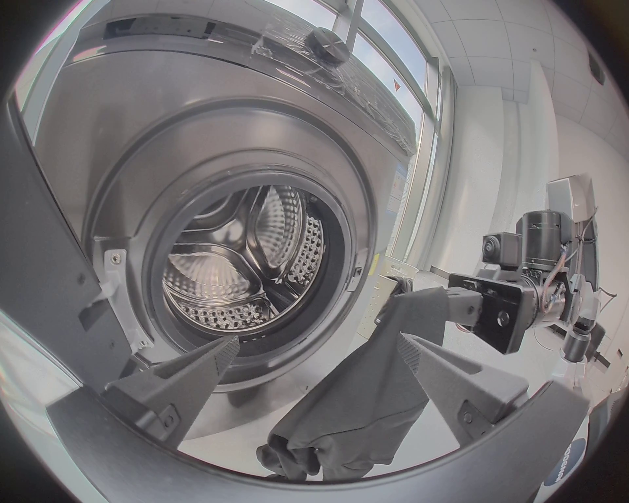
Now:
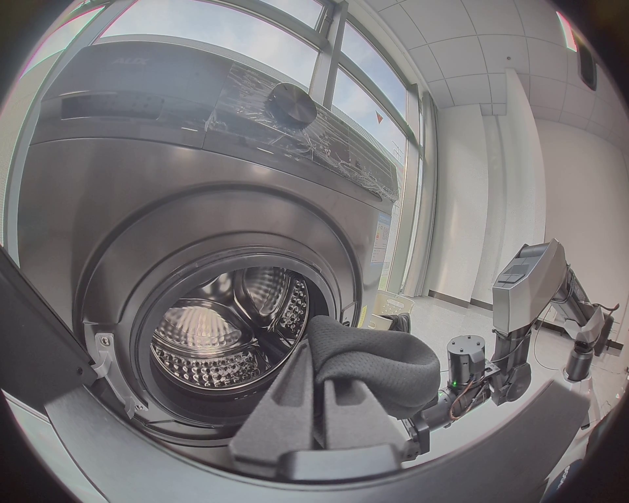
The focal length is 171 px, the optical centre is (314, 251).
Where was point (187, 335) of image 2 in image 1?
[196, 285]
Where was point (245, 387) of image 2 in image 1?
[255, 330]
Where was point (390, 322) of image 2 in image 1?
[395, 283]
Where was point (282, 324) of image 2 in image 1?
[290, 277]
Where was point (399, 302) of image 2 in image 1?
[403, 269]
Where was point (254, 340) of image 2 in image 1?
[261, 292]
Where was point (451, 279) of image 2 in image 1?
[454, 258]
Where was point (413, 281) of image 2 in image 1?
[417, 255]
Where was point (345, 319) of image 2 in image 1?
[358, 264]
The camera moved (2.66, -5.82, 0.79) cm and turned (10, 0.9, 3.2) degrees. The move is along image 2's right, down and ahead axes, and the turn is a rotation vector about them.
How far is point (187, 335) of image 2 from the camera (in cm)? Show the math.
In image 1: (196, 285)
Lens distortion: too large to triangulate
Depth ≈ 38.9 cm
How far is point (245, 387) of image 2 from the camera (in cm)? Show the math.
In image 1: (255, 330)
Lens distortion: too large to triangulate
Depth ≈ 28.6 cm
